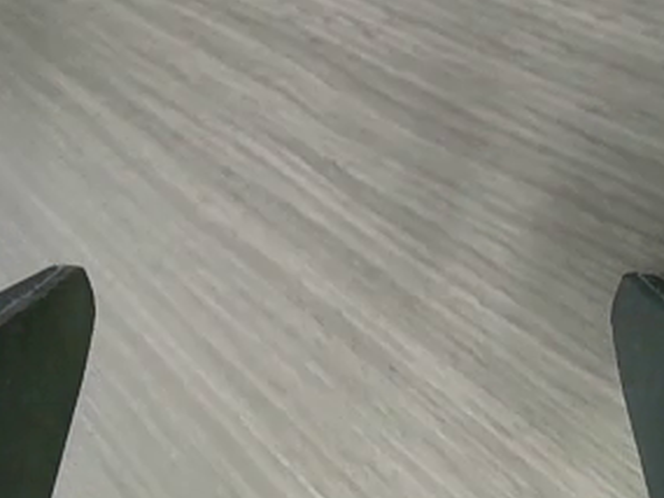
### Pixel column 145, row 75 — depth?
10.7in

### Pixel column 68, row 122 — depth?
12.3in

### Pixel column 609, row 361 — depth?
6.2in

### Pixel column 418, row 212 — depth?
7.5in

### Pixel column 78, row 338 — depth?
5.7in

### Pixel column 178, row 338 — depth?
10.5in

